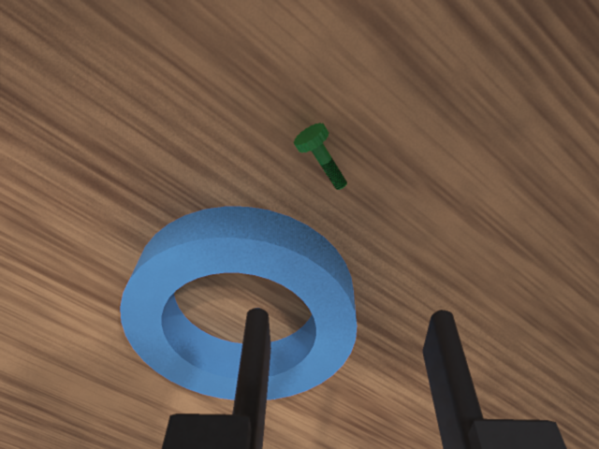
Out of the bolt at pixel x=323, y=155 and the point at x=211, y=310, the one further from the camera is the point at x=211, y=310.
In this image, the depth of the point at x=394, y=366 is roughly 28 centimetres.
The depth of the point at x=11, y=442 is 34 centimetres.
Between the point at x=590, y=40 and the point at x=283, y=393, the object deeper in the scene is the point at x=283, y=393.
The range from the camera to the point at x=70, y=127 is 20 centimetres.
